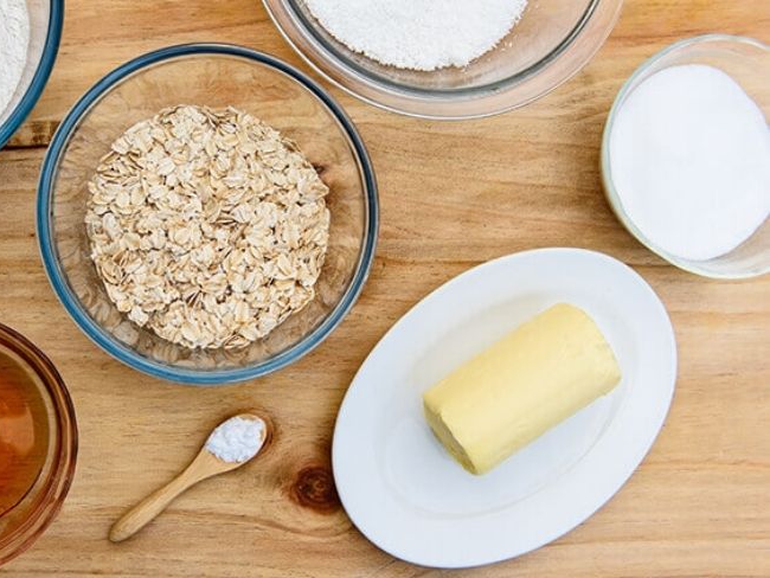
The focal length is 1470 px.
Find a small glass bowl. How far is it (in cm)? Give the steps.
Location: (217, 91)
Opposite edges: (39, 233), (371, 169)
Size in pixels = √((371 - 39)² + (233 - 169)²) = 338 px
True size ≈ 16.9 cm
Depth = focal length × true size / size in pixels = 1470 × 16.9 / 338 = 73.5 cm
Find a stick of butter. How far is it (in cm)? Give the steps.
Location: (521, 386)
Opposite edges: (438, 438), (602, 334)
Size in pixels = √((602 - 438)² + (438 - 334)²) = 194 px
True size ≈ 9.6 cm
Depth = focal length × true size / size in pixels = 1470 × 9.6 / 194 = 72.7 cm
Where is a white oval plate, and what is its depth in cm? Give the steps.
Location: (539, 471)
Opposite edges: (357, 526), (653, 291)
Size in pixels = √((653 - 357)² + (526 - 291)²) = 378 px
True size ≈ 19.5 cm
Depth = focal length × true size / size in pixels = 1470 × 19.5 / 378 = 75.8 cm
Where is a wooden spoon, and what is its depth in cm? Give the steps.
Location: (181, 485)
Opposite edges: (108, 538), (269, 422)
Size in pixels = √((269 - 108)² + (538 - 422)²) = 198 px
True size ≈ 10.1 cm
Depth = focal length × true size / size in pixels = 1470 × 10.1 / 198 = 75.0 cm
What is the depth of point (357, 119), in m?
0.75
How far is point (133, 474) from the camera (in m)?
0.76
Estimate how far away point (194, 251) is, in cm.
71.7
